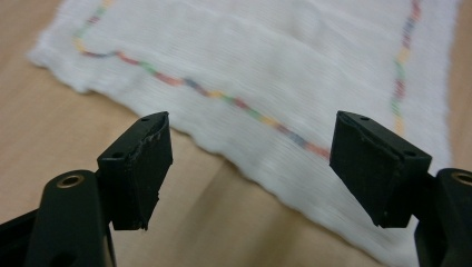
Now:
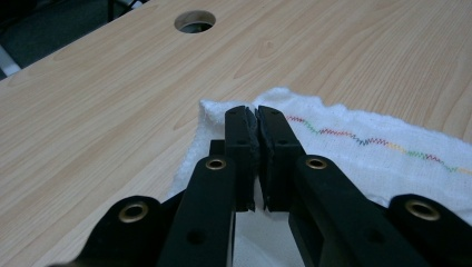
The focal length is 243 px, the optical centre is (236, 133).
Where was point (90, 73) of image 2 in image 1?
out of view
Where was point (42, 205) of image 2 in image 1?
out of view
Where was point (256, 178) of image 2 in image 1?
on the gripper
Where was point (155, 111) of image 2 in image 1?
out of view
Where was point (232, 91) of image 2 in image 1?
out of view
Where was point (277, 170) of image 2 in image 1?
on the gripper
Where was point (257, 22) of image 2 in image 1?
out of view
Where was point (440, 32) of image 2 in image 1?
out of view
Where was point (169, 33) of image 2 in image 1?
out of view
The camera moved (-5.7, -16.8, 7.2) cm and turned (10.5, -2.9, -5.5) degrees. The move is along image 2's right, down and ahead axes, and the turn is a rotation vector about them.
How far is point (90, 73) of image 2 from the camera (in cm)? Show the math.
Same point in image 1: out of view, so can't triangulate
Estimated depth ~ 24.3 cm
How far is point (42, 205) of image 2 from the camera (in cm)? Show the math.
Same point in image 1: out of view, so can't triangulate
Estimated depth ~ 16.7 cm
